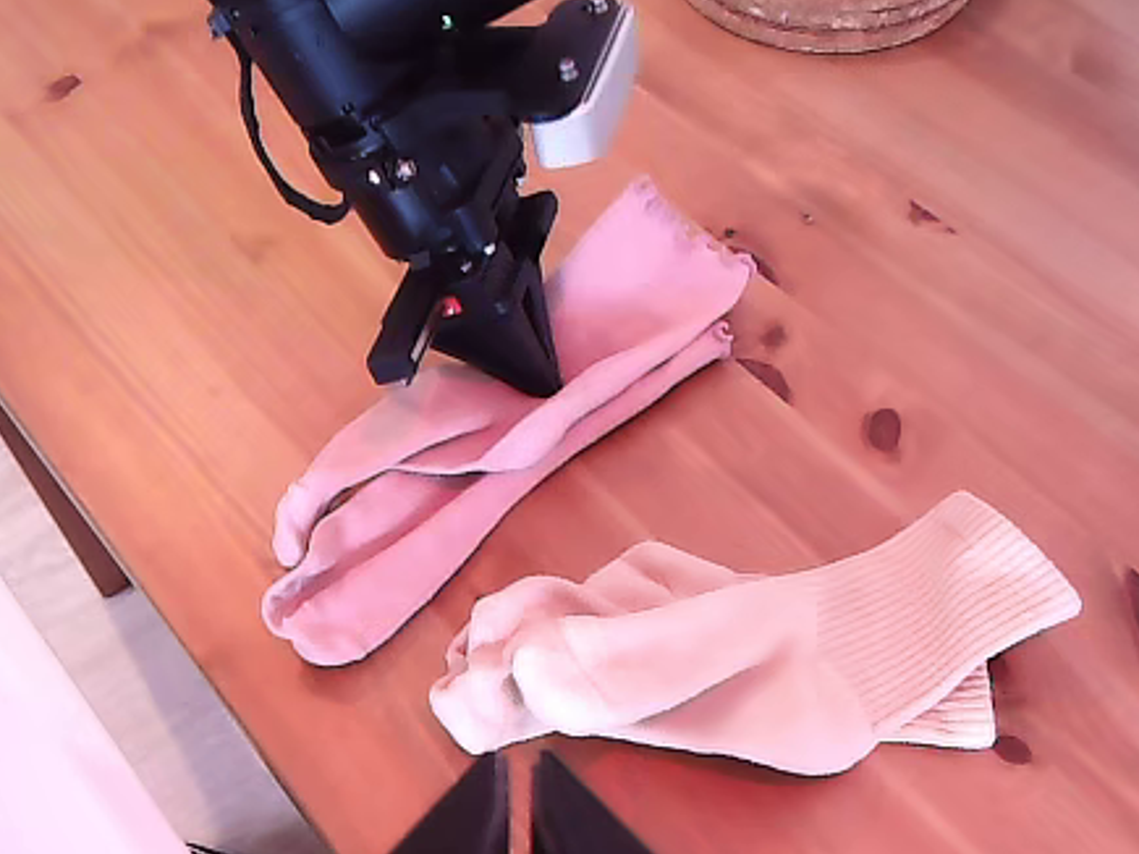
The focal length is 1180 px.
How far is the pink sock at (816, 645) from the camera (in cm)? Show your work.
Physical size ≈ 23.6 cm
Edge pixels: (436, 708), (1077, 603)
Size in the image = sqrt((1077 - 436)^2 + (708 - 603)^2) = 650 px
Depth = focal length * physical size / size in the image = 1180 * 23.6 / 650 = 42.8 cm
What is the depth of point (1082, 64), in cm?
64.3
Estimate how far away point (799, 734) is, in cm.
41.4
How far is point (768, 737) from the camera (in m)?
0.412
